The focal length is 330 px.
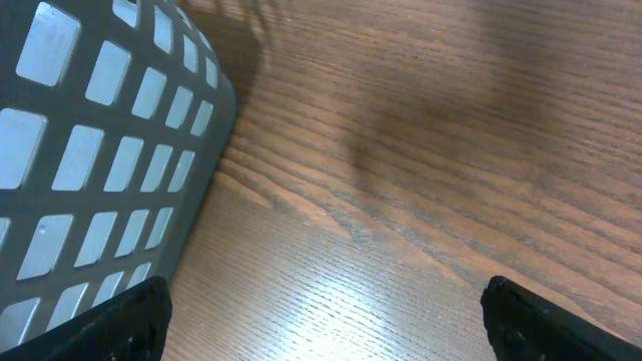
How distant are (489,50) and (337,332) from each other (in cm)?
20.2

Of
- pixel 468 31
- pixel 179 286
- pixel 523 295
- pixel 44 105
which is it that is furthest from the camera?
pixel 179 286

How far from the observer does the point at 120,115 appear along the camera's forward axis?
0.415ft

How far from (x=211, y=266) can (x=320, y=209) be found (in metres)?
0.09

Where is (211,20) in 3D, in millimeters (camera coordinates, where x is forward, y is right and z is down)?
(250, -86, -125)

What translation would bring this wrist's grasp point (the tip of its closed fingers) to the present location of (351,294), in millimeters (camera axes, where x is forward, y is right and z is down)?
(113, 19, 38)

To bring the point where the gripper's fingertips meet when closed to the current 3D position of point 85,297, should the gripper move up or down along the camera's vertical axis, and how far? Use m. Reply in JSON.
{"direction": "down", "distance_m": 0.018}

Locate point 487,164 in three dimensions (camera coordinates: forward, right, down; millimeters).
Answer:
(197, 100, -10)

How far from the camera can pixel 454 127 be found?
0.665ft

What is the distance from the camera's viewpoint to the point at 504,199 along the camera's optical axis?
193 millimetres

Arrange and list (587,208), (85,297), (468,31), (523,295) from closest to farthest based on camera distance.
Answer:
(523,295) < (85,297) < (587,208) < (468,31)

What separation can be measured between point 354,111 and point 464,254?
0.371ft

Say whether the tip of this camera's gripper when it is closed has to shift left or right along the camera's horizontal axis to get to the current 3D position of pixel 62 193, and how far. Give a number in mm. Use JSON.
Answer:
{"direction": "left", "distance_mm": 91}

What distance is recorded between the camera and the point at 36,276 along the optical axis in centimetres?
11.6

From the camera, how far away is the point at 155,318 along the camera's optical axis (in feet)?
0.30

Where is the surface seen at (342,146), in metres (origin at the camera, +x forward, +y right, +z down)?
(0.218, 0.013, -0.023)

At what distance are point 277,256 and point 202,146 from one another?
87 millimetres

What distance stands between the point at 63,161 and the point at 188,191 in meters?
0.09

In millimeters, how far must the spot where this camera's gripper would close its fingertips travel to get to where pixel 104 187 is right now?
100

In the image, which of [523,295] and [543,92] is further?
[543,92]

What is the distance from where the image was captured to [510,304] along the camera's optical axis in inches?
3.09

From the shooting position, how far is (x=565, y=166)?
0.614ft

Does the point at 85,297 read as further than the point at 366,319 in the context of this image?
No

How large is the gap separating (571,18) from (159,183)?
25.4cm

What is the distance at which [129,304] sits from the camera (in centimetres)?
8.1

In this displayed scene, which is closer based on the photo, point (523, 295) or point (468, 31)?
point (523, 295)

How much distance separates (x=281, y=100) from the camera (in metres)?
0.23
